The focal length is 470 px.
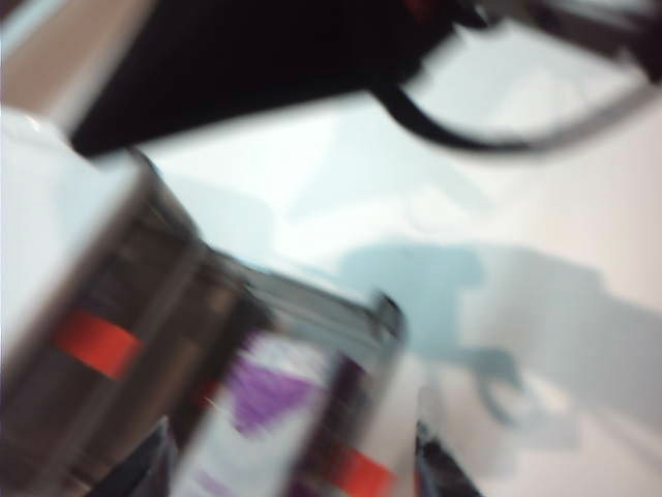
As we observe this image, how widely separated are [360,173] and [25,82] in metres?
0.337

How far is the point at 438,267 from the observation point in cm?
29.2

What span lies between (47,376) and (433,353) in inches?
7.40

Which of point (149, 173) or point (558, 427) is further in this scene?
point (558, 427)

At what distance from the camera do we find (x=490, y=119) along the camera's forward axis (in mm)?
338

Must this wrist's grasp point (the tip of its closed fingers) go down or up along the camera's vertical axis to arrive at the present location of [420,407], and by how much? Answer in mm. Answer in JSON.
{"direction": "down", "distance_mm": 48}

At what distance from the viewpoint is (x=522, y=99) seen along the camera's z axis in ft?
1.122

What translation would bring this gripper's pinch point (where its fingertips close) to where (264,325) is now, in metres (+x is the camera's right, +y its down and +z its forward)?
(-0.037, 0.009, 0.193)

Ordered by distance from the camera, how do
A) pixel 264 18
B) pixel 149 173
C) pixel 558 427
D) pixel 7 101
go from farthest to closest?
pixel 7 101, pixel 558 427, pixel 149 173, pixel 264 18

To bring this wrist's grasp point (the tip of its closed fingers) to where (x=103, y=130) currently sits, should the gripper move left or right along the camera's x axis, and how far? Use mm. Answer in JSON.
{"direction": "left", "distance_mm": 49}

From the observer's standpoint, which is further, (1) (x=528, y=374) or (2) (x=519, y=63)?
(2) (x=519, y=63)

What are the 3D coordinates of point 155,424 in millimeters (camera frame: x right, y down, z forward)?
(-92, 87, 235)

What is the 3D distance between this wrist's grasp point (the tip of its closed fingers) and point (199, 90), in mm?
83

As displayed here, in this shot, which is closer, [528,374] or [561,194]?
[528,374]

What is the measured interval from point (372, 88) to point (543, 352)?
20.0 cm

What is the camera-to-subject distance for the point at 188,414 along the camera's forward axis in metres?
0.257

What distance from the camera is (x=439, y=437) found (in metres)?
0.249

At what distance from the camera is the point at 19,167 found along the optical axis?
6.34 inches

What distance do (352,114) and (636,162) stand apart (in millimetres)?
196

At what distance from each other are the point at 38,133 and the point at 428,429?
0.223 meters

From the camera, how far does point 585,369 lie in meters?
0.253

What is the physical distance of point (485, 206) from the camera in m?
0.306

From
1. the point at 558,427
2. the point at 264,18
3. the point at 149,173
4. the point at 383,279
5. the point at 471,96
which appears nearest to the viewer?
the point at 264,18

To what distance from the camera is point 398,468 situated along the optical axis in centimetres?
24.5

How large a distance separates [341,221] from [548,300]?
0.448 feet

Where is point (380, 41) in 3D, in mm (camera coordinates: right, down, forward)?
(10, -51, 117)

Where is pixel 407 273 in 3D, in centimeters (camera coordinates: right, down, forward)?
(4.2, 1.5, 29.3)
